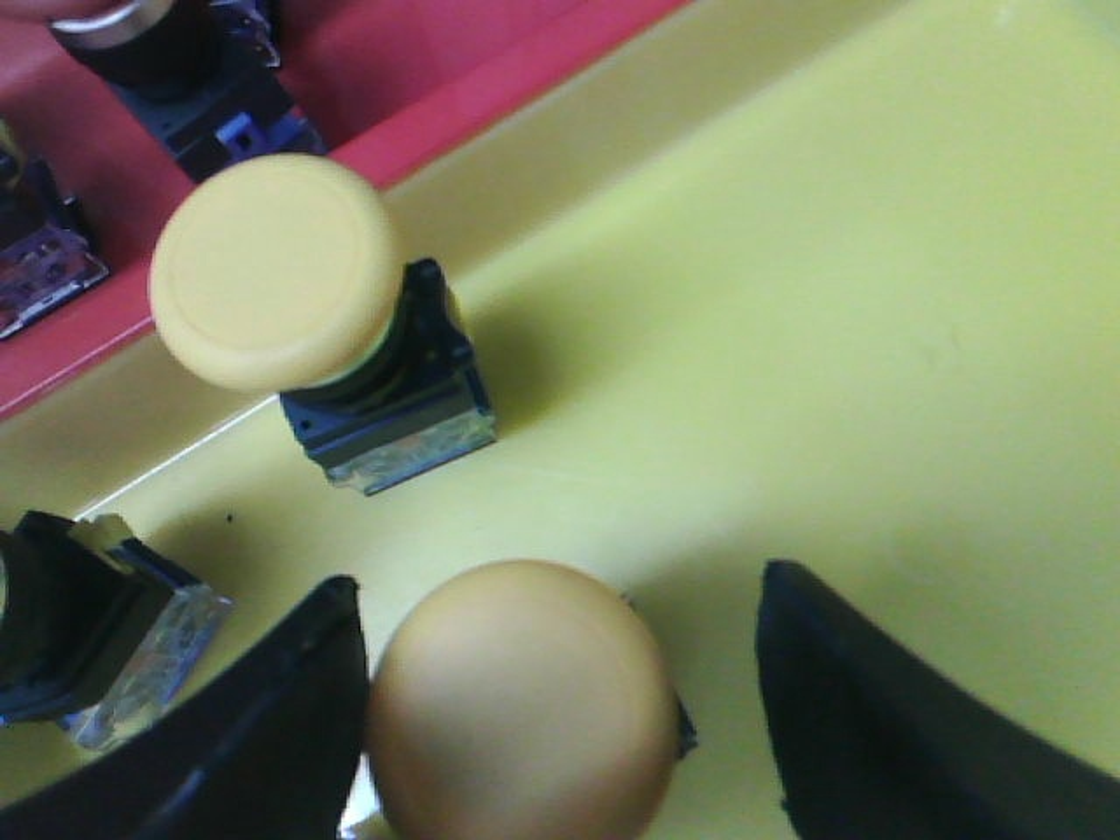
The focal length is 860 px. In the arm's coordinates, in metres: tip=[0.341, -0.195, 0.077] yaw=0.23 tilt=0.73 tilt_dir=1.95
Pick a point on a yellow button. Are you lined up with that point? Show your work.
Yellow button: at (277, 266)
Going straight down, the gripper lands at: (576, 636)
Offset right in the picture ≈ -0.042 m
Offset up in the picture ≈ 0.053 m
Picture right, in the arm's axes = (cos(yaw), sin(yaw)) = (cos(0.23), sin(0.23)) = (0.974, 0.228)
Picture up, in the arm's axes = (-sin(yaw), cos(yaw)) = (-0.228, 0.974)
Move = offset right * picture right + offset up * picture up = -0.042 * (0.974, 0.228) + 0.053 * (-0.228, 0.974) = (-0.053, 0.042) m
Goal = tip + move = (0.341, -0.195) + (-0.053, 0.042) = (0.288, -0.153) m
Distance to move = sqrt((-0.053)^2 + 0.042^2) = 0.068 m
Lined up (within 0.02 m)? 0.068 >= 0.02, so no
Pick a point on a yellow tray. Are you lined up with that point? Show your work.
Yellow tray: at (783, 270)
Going straight down, the gripper lands at: (576, 636)
Offset right in the picture ≈ 0.042 m
Offset up in the picture ≈ 0.088 m
Picture right, in the arm's axes = (cos(yaw), sin(yaw)) = (cos(0.23), sin(0.23)) = (0.974, 0.228)
Picture up, in the arm's axes = (-sin(yaw), cos(yaw)) = (-0.228, 0.974)
Move = offset right * picture right + offset up * picture up = 0.042 * (0.974, 0.228) + 0.088 * (-0.228, 0.974) = (0.021, 0.095) m
Goal = tip + move = (0.341, -0.195) + (0.021, 0.095) = (0.362, -0.100) m
Distance to move = sqrt(0.021^2 + 0.095^2) = 0.097 m
Lined up (within 0.02 m)? 0.097 >= 0.02, so no
